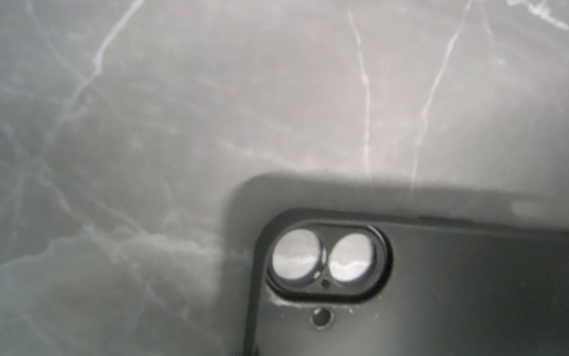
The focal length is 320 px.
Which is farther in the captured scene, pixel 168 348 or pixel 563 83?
pixel 563 83

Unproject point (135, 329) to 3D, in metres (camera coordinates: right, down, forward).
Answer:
(-0.044, 0.041, 0.086)

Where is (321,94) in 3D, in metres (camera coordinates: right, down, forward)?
(0.010, -0.023, 0.098)

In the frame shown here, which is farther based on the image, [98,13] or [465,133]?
[465,133]

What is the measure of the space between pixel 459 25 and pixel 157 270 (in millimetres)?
116

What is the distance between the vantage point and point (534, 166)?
121 mm

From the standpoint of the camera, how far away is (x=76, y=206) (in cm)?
8.0

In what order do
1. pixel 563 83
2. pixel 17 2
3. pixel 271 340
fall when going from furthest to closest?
pixel 563 83 > pixel 271 340 > pixel 17 2

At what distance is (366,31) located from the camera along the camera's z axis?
0.101 meters

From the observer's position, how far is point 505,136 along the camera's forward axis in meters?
0.116

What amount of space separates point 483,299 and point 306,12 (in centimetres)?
10.8

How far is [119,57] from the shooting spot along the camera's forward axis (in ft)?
0.268

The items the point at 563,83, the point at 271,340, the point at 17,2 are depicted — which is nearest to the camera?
the point at 17,2

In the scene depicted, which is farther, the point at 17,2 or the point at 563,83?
the point at 563,83

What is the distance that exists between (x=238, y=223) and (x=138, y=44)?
0.053m

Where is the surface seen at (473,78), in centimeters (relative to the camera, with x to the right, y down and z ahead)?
(5.9, -2.9, 11.2)

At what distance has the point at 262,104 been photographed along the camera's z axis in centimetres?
9.3

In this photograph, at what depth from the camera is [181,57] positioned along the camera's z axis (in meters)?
0.086

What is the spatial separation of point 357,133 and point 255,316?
0.060m

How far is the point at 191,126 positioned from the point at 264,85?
0.077ft

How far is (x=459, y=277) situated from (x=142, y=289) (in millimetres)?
104

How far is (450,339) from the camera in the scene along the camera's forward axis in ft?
0.382

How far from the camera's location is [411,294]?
0.362ft
